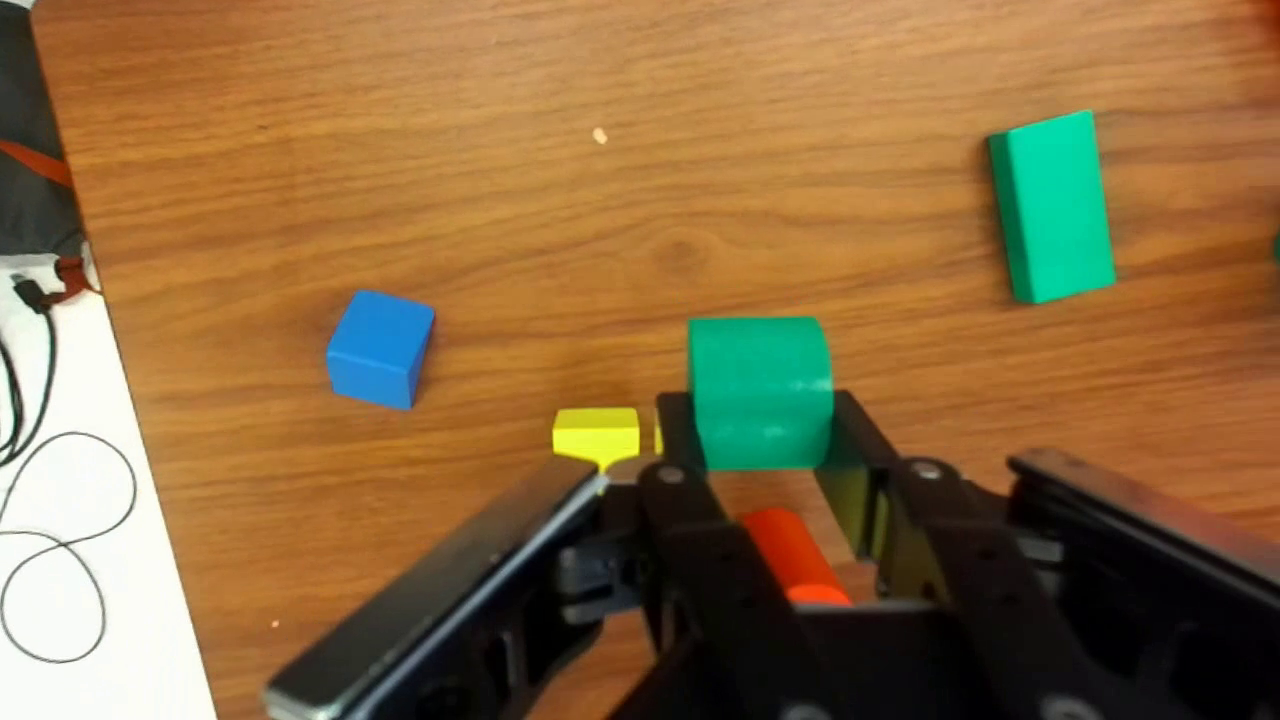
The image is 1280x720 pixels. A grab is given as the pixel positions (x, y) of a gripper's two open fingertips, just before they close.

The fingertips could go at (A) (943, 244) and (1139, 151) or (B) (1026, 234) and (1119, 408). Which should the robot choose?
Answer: A

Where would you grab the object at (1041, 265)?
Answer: [[972, 227], [1114, 191]]

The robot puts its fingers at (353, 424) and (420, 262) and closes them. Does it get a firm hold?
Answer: No

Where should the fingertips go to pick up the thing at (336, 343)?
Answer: [[314, 333], [452, 375]]

